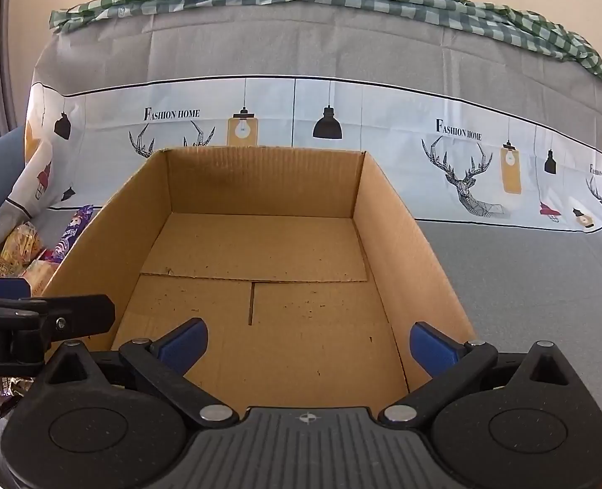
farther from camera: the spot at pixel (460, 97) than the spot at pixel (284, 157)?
yes
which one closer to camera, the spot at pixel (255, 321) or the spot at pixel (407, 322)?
the spot at pixel (407, 322)
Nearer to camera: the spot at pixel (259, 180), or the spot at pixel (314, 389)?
the spot at pixel (314, 389)
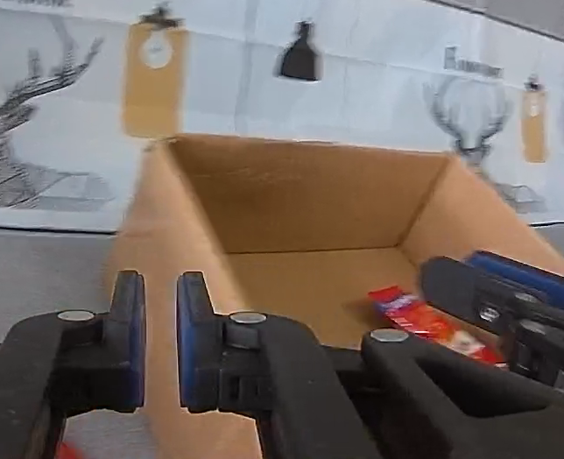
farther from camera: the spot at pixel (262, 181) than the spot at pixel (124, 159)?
no
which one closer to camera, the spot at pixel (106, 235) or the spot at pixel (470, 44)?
the spot at pixel (106, 235)
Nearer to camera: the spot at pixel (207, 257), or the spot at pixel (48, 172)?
the spot at pixel (207, 257)
